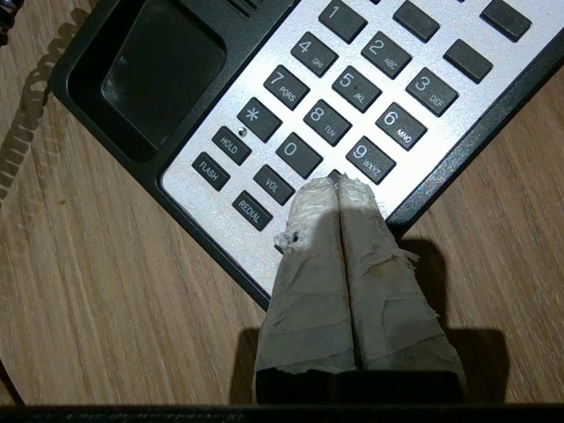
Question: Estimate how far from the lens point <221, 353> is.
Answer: About 17.3 cm

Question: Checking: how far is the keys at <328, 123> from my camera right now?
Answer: About 13.1 cm

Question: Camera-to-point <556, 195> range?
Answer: About 15.3 cm

